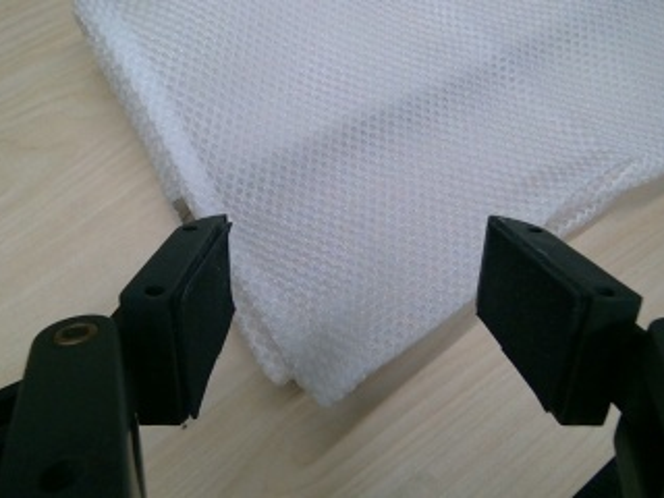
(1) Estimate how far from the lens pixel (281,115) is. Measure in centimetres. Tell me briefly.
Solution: Pixel (281,115) is at a depth of 20.3 centimetres.
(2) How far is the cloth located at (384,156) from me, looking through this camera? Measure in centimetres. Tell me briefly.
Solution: The cloth located at (384,156) appears at a camera distance of 20.0 centimetres.
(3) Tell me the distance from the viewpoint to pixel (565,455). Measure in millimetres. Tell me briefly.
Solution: Pixel (565,455) is at a depth of 170 millimetres.
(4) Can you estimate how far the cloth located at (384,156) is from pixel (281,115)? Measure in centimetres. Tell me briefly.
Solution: The actual distance between pixel (281,115) and the cloth located at (384,156) is close to 5.0 centimetres.
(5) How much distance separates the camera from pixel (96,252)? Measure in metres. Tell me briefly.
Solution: In camera coordinates, pixel (96,252) has a depth of 0.182 metres.
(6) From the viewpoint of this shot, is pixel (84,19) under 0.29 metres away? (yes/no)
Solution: yes
